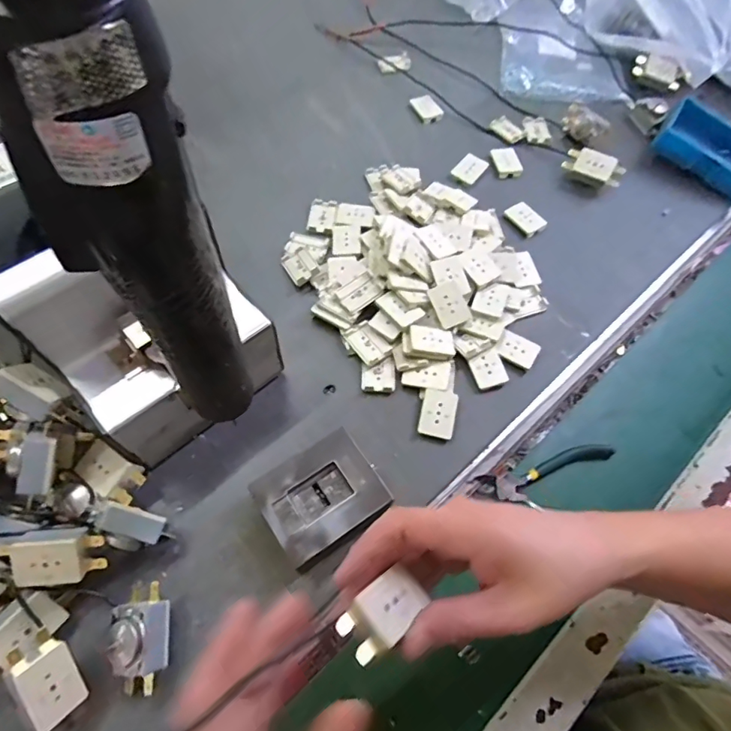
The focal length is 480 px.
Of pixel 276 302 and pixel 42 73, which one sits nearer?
pixel 42 73

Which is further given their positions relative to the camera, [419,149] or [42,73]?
[419,149]

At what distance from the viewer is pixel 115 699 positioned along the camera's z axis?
0.930 feet

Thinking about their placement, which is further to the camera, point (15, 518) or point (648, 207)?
point (648, 207)

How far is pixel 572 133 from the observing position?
53.2 centimetres

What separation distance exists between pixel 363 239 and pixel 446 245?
0.078 meters

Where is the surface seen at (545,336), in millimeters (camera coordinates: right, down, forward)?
(158, -25, 421)

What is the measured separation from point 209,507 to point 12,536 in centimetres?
11.8

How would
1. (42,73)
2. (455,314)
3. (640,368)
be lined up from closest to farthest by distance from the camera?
(42,73)
(455,314)
(640,368)

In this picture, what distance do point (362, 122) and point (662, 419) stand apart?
0.434 metres

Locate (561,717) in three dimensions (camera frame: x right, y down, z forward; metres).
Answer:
(0.134, 0.241, 0.327)

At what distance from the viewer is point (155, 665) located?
284mm

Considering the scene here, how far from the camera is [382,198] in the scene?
1.551ft

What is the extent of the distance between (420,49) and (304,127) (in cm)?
18.8

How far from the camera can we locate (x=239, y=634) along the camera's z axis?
0.697 feet

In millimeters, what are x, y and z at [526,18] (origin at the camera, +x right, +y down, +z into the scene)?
(212, -458, 630)

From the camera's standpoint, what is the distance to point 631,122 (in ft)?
1.799

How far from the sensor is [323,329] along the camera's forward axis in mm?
418

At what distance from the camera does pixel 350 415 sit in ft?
1.258

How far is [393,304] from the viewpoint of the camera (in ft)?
1.346

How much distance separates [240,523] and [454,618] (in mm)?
174

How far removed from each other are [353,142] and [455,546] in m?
0.444

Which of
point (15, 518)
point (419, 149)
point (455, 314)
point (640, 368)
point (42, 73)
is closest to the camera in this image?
point (42, 73)
